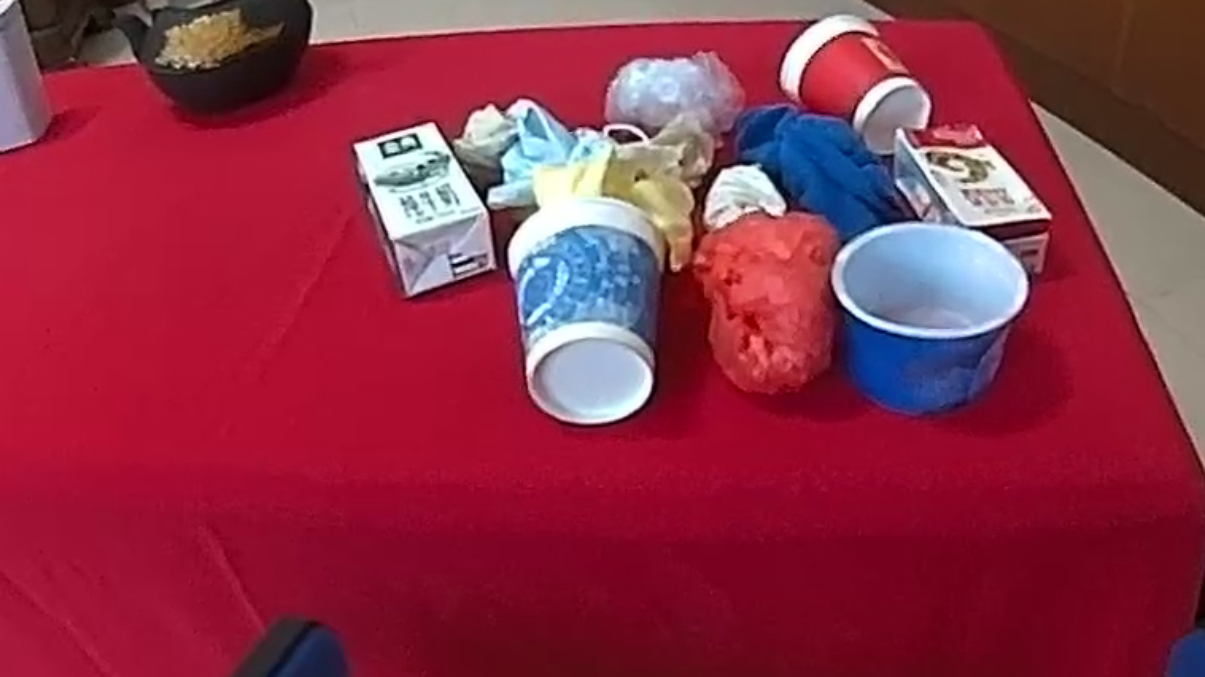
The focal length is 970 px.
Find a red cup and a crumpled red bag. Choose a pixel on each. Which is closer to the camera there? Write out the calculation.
Red cup: pixel (852, 80), depth ~ 58.5 cm
Crumpled red bag: pixel (770, 299), depth ~ 40.8 cm
Compare the depths: 40.8 < 58.5
Closer: crumpled red bag
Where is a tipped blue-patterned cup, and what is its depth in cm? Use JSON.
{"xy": [587, 299], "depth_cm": 40.1}
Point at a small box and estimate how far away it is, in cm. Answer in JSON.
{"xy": [976, 196], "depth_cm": 50.1}
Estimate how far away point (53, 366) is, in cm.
45.3
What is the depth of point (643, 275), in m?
0.426
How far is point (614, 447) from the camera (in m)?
0.411
